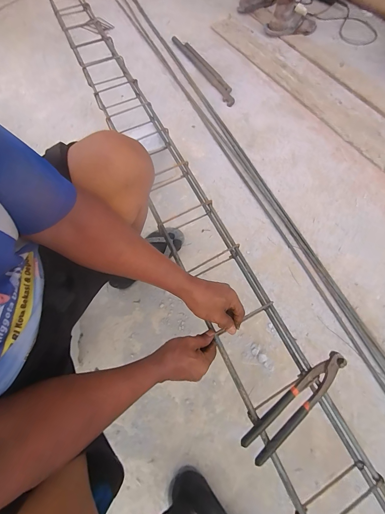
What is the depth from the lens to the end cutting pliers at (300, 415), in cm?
42.4
